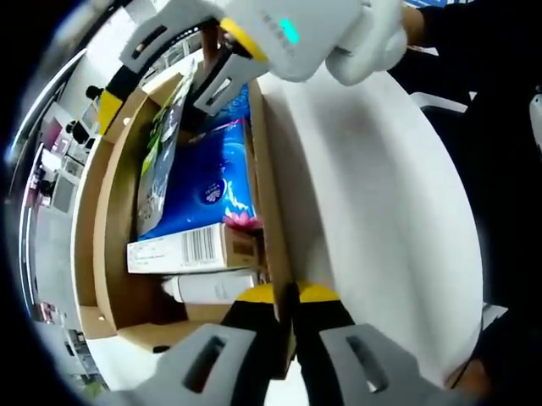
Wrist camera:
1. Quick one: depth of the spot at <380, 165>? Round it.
0.16 metres
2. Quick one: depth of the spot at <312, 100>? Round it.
0.21 metres
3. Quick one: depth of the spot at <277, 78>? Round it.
0.24 metres
